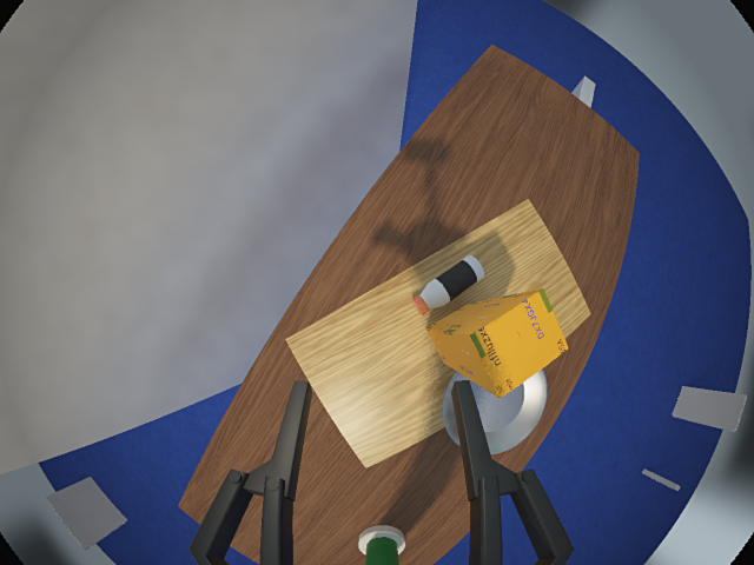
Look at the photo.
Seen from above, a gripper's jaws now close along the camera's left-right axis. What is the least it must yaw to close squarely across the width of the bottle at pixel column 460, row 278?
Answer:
58°
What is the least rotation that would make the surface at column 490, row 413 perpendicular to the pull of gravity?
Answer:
0°
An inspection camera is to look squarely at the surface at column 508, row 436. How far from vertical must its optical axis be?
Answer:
30°
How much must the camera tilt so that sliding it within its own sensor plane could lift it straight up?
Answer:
82°
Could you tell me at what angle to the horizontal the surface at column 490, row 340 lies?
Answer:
0°
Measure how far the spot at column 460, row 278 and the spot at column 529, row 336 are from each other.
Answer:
19.9 centimeters
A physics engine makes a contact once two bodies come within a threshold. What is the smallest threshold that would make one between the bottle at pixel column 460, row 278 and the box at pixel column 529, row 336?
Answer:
1.9 centimeters
